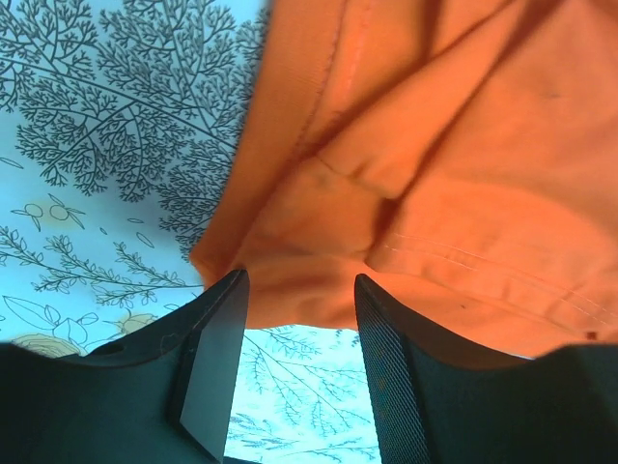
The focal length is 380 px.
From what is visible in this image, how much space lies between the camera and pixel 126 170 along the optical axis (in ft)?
0.455

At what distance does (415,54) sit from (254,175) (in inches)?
2.66

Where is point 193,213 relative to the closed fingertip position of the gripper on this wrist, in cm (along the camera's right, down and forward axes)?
(-4.2, -2.7, 0.2)

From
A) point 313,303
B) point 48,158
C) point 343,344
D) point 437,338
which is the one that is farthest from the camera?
point 343,344

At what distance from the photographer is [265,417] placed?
0.237 metres

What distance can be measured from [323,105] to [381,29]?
29 mm

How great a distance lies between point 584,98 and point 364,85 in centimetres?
7.4

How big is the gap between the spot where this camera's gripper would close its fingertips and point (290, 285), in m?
0.013

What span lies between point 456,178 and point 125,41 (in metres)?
0.119

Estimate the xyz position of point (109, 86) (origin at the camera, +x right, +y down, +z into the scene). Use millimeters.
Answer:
(-62, -48, 122)

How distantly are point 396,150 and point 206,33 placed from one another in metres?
0.071

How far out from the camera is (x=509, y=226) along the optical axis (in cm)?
15.5

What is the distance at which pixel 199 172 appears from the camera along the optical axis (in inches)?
5.57

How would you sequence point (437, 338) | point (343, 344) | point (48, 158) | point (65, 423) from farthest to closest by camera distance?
point (343, 344)
point (48, 158)
point (437, 338)
point (65, 423)

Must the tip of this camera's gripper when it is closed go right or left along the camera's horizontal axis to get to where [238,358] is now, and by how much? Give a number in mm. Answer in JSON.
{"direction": "left", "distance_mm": 21}

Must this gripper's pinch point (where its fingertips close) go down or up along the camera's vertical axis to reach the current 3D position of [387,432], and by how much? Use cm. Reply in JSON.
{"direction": "down", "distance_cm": 2.8}

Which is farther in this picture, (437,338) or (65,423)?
(437,338)

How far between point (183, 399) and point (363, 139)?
9.3 cm

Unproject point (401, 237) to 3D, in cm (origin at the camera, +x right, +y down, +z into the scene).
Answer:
(3.9, 0.1, 14.7)

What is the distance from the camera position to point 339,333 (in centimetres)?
19.9

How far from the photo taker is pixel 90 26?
0.112 metres

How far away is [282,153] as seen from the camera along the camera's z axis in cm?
13.6

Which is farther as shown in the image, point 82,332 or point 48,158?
point 82,332

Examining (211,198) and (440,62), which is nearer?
(440,62)

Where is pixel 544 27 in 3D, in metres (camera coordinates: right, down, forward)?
(0.073, -0.062, 0.112)

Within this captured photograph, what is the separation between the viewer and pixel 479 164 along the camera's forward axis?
5.24 inches

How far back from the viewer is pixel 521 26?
0.114m
